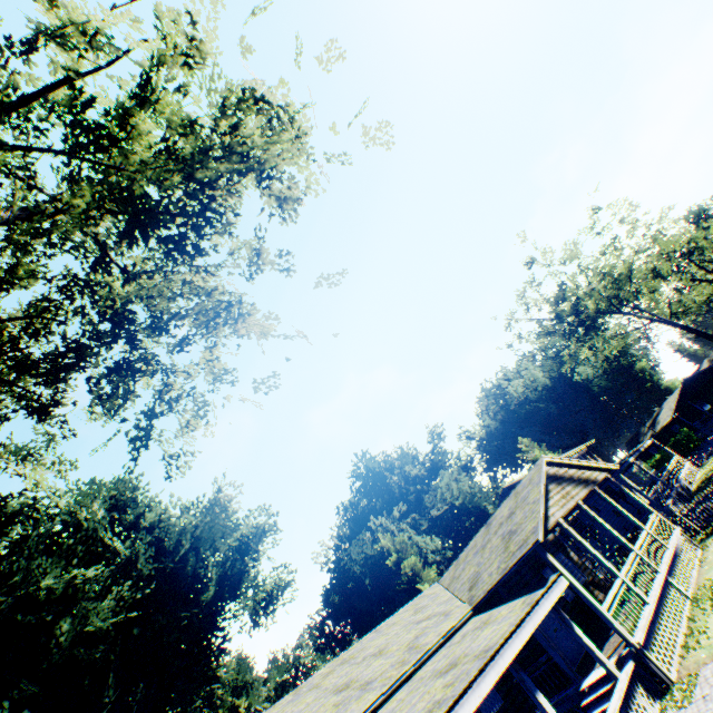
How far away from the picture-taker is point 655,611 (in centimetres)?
1213

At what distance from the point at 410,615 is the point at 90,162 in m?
20.2

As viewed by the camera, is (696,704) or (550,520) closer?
(696,704)

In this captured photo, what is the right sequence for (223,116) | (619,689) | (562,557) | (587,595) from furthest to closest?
(562,557) → (587,595) → (619,689) → (223,116)

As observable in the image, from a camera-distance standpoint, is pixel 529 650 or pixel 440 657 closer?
pixel 440 657

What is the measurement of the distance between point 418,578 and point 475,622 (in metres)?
27.4

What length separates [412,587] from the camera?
1422 inches

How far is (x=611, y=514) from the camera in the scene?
101 ft

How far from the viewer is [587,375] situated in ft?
241

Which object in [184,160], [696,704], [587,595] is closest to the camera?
[184,160]

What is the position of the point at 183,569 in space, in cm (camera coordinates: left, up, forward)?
(1678, -2066, 3453)

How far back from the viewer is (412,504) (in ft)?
162

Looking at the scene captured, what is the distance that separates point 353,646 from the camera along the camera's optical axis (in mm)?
16547

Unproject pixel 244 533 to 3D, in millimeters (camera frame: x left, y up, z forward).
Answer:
(10865, -17135, 34594)

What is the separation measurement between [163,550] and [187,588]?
536 cm

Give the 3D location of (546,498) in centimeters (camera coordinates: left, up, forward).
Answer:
(-810, -605, 1520)

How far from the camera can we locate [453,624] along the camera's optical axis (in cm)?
1278

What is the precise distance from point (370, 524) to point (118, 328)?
45.4 meters

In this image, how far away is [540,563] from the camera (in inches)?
746

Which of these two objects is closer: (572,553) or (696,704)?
(696,704)

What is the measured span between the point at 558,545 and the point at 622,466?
1128 cm

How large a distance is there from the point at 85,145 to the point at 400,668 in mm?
14847

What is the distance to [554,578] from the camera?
1126 cm
